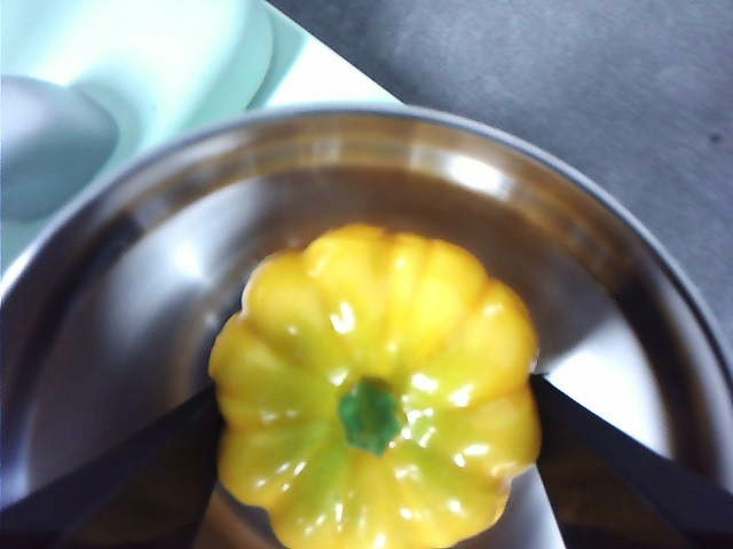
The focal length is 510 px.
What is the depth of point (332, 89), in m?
0.18
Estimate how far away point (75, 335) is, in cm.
12.4
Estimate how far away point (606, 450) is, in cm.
8.8
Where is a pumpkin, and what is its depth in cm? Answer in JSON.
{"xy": [376, 382], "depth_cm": 9.7}
